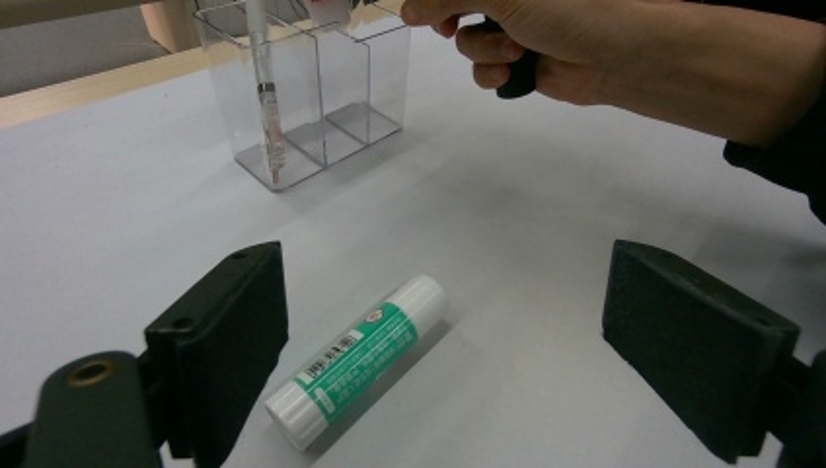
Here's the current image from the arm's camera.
| longer object the glue stick at (332, 381) vs the green label at (353, 361) | glue stick |
| the glue stick at (332, 381) z-depth (cm) | 18 |
| width of the green label at (353, 361) (cm) | 2 |
